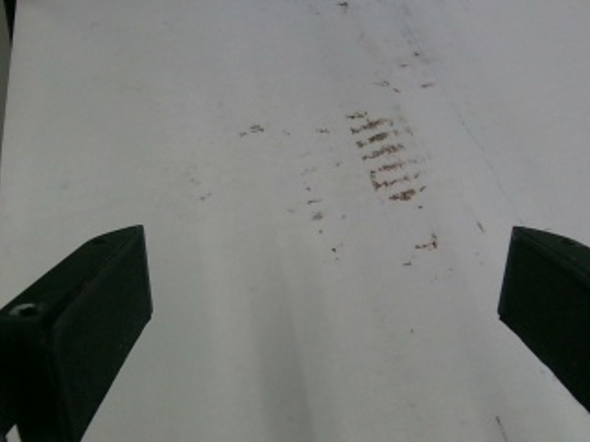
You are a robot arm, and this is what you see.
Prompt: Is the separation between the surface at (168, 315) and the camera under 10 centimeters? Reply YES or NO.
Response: NO

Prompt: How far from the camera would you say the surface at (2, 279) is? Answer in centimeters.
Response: 21.4 centimeters

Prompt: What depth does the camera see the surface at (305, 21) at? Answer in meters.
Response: 0.313 meters

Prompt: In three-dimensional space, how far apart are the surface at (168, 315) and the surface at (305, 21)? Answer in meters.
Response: 0.243 meters

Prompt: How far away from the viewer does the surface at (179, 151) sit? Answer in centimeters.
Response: 25.4 centimeters

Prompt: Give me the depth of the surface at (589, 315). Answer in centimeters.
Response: 7.4 centimeters

